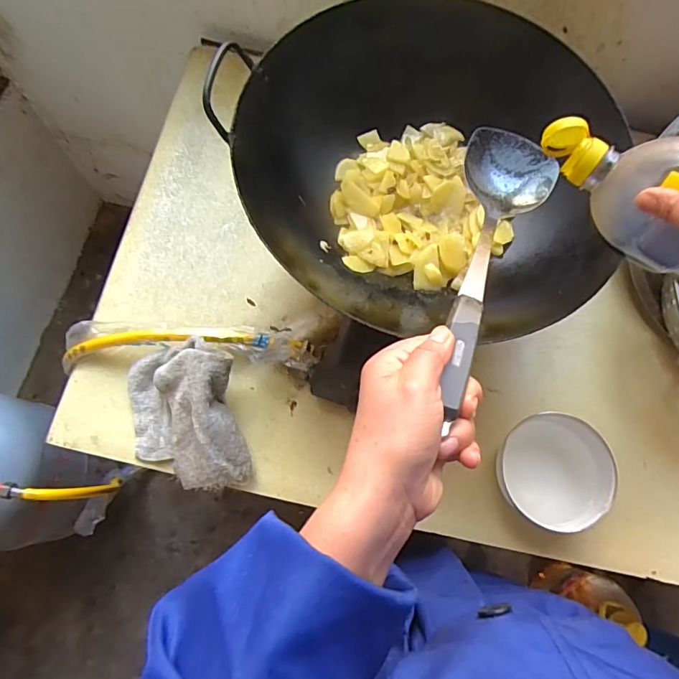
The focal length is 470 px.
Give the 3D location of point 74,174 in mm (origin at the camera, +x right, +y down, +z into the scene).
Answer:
(-736, -457, 1313)

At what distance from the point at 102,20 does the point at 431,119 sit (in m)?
0.67

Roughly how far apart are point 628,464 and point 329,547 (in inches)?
22.21

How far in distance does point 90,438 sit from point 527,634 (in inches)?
22.83

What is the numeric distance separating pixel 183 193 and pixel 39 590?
107.2 centimetres

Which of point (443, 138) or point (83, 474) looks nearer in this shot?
point (443, 138)

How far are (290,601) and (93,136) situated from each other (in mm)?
1295

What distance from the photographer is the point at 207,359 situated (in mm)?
576

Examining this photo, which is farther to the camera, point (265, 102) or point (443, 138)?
point (443, 138)

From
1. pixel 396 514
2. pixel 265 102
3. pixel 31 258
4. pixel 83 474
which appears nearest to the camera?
pixel 396 514

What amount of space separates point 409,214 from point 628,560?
527 millimetres

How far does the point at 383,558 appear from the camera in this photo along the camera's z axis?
273 mm

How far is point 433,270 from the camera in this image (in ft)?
1.90

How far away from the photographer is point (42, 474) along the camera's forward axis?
91.0 centimetres

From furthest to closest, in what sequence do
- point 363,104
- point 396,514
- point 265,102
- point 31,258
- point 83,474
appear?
1. point 31,258
2. point 83,474
3. point 363,104
4. point 265,102
5. point 396,514

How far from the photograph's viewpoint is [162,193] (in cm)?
73.5

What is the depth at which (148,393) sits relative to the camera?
2.112ft

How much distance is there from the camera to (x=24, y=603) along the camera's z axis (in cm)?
115.5

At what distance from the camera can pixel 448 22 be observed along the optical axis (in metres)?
0.59

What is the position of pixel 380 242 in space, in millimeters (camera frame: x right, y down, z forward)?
(51, -120, 590)

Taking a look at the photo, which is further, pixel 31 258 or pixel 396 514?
pixel 31 258

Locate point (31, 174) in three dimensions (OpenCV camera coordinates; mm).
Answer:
(-759, -406, 1166)

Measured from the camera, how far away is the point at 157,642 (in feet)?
0.84
